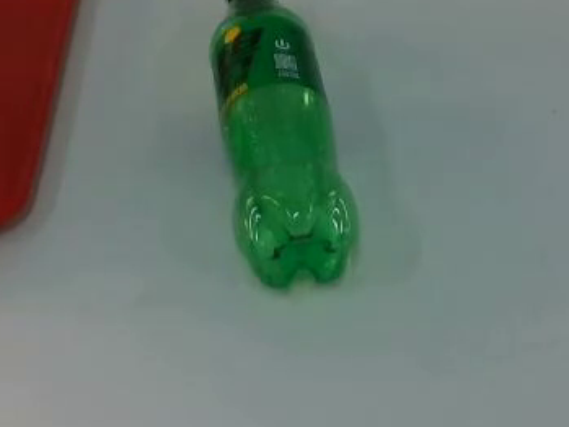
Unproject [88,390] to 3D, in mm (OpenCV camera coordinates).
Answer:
(-93, 84, 472)

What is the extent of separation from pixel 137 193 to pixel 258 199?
9.8cm

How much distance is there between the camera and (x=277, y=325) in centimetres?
49.0

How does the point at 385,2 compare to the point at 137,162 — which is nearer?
the point at 137,162

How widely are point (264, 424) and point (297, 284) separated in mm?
84

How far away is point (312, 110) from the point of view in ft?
1.720

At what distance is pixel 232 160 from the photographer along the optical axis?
0.533 meters

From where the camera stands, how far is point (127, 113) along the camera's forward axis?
23.92 inches

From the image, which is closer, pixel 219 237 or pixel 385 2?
pixel 219 237

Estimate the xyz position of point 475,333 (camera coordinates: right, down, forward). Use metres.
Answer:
(0.093, 0.058, 0.478)

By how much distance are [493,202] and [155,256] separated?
184mm

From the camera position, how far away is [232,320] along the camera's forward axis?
1.620 feet

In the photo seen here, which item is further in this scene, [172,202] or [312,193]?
[172,202]

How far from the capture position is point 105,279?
0.519m

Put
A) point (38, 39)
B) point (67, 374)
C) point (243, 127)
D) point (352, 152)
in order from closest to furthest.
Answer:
point (67, 374) < point (243, 127) < point (352, 152) < point (38, 39)

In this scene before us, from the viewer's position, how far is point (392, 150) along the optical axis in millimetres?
571

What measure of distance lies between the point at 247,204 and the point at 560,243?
164mm

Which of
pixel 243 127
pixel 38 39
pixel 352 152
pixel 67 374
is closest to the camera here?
pixel 67 374

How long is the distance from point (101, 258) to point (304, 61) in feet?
0.500

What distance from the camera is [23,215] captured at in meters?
0.553

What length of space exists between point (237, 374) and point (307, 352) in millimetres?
35

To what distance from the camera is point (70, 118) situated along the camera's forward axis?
608mm

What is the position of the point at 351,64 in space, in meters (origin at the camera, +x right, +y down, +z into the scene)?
(0.042, -0.093, 0.627)
